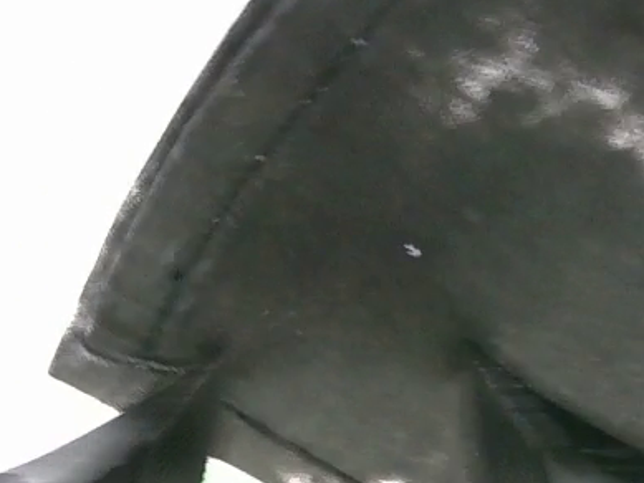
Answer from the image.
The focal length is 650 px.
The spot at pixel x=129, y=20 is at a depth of 121 mm.
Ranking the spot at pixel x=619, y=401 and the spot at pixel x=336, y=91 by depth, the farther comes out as the spot at pixel x=619, y=401.
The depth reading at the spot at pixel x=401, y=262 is 138 mm.
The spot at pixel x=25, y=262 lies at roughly 144 mm from the camera.
